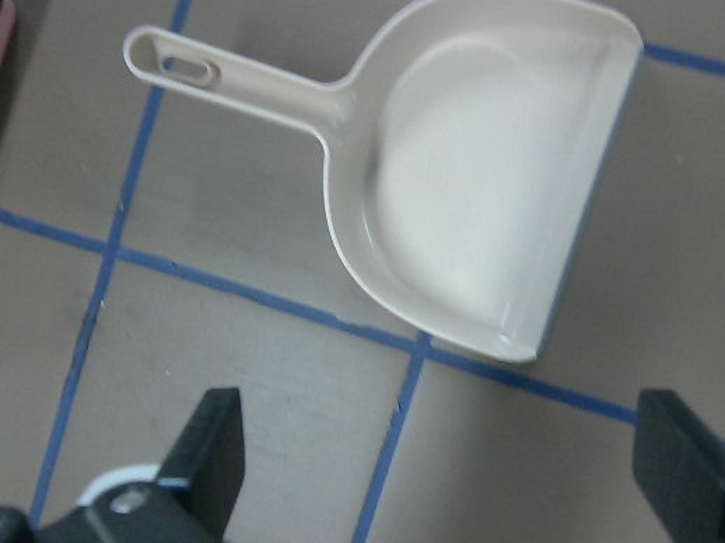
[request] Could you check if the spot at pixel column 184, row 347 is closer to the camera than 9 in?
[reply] No
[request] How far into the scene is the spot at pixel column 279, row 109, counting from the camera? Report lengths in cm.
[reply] ~44.4 cm
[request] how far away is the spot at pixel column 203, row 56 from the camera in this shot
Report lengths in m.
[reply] ~0.439 m
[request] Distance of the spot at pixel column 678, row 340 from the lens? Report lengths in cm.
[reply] ~42.0 cm
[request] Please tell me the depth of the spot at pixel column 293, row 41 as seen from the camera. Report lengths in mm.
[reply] ~462 mm
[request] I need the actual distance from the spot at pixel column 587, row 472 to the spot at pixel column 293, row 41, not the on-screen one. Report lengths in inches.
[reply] ~14.1 in
